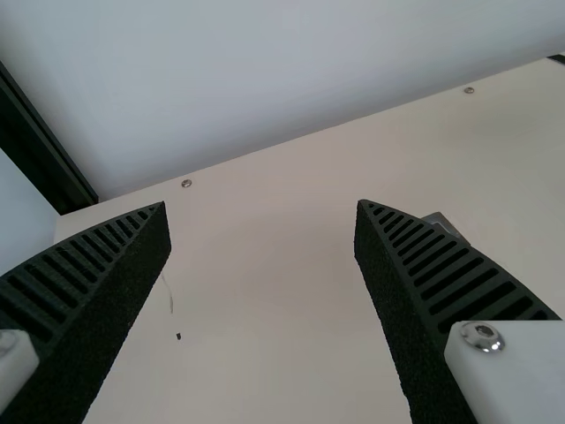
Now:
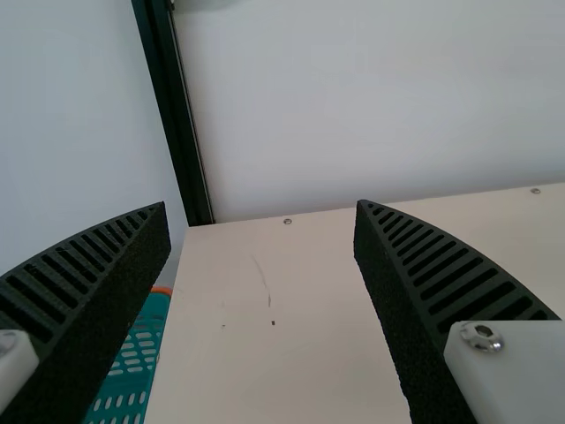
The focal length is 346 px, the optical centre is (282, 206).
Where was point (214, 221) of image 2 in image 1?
[94, 200]
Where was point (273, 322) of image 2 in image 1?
[179, 336]
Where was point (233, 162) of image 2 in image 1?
[95, 119]
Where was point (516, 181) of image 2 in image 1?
[446, 80]
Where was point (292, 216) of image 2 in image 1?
[192, 175]
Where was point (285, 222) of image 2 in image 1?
[184, 185]
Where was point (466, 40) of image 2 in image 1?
out of view
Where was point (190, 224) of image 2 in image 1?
[60, 212]
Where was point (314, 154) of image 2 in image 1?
[203, 88]
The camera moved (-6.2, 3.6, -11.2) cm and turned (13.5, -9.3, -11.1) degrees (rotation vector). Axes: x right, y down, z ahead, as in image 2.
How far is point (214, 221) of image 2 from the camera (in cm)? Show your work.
Match in image 1: (94, 200)
Lens distortion: small
With the camera's turn undone = (94, 200) rotated by (-13.5, 9.3, 11.1) degrees = (156, 251)
Shift in x = 156 − 214 = -58 px
Pixels from centre = 156 − 282 = -126 px
Depth = (focal length × move right − pixels from centre × move ahead) / shift = (346 × (-6.2) − (-126) × (-11.2)) / (-58) = (-2145.2 − 1411.2) / (-58) = -3556.4 / (-58) = 61.3 cm
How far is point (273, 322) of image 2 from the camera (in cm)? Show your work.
Match in image 1: (179, 336)
Lens distortion: small
With the camera's turn undone = (179, 336) rotated by (-13.5, 9.3, 11.1) degrees = (197, 412)
Shift in y = 412 − 322 = 90 px
Pixels from centre = 412 − 206 = 206 px
Depth = (focal length × move down − pixels from centre × move ahead) / shift = (346 × 3.6 − 206 × (-11.2)) / 90 = (1245.6 − (-2307.2)) / 90 = 3552.8 / 90 = 39.5 cm
